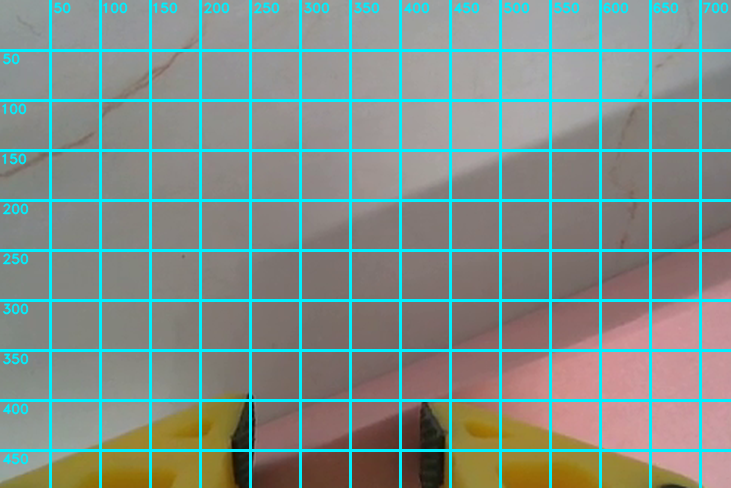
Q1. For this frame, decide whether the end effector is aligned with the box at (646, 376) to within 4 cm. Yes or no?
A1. no

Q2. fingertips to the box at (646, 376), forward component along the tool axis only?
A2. 0.7 cm forward.

